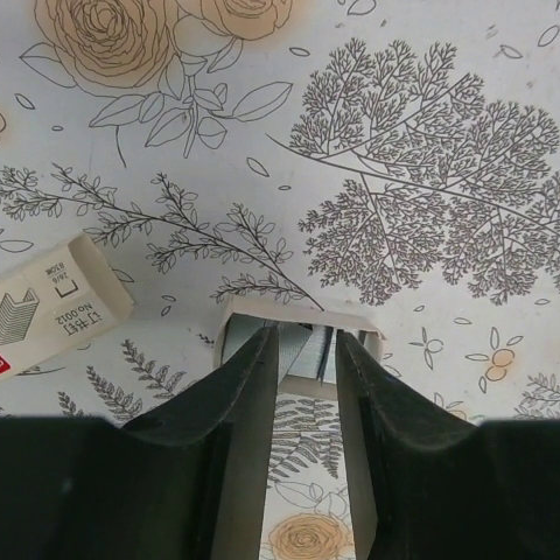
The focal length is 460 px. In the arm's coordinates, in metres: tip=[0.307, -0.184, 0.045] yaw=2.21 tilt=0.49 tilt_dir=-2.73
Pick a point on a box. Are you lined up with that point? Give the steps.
Box: pixel (64, 298)
Spot straight below the gripper: (298, 305)
Error right in the picture: about -0.076 m
Error up in the picture: about 0.013 m
Picture right, in the arm's axes = (cos(yaw), sin(yaw)) = (cos(2.21), sin(2.21)) = (-0.597, 0.803)
Picture up, in the arm's axes = (-sin(yaw), cos(yaw)) = (-0.803, -0.597)
Move = error right * picture right + error up * picture up = -0.076 * (-0.597, 0.803) + 0.013 * (-0.803, -0.597) = (0.035, -0.069) m
Target = tip + move = (0.307, -0.184) + (0.035, -0.069) = (0.342, -0.253) m
Length of the move = sqrt(0.035^2 + (-0.069)^2) = 0.077 m
Lined up (within 0.02 m)? 0.077 >= 0.02, so no
